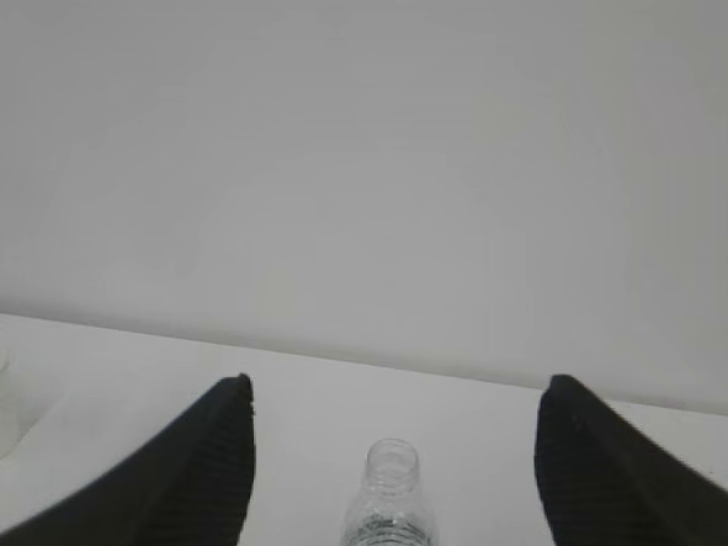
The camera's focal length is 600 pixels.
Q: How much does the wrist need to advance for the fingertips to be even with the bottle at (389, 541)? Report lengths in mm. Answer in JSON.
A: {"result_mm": 157}
